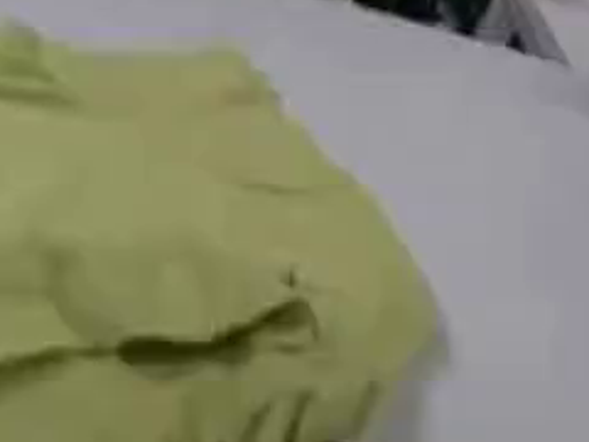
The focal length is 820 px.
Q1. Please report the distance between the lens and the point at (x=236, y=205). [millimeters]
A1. The point at (x=236, y=205) sits about 383 millimeters away.

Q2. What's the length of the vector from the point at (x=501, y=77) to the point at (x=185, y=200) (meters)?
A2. 0.370 meters

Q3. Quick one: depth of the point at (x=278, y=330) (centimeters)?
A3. Close to 30.4 centimeters.

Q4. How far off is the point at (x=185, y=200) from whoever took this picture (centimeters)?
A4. It's roughly 37.5 centimeters from the lens.

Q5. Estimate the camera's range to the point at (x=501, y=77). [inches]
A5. About 26.0 inches.

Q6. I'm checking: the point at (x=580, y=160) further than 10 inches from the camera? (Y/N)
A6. Y

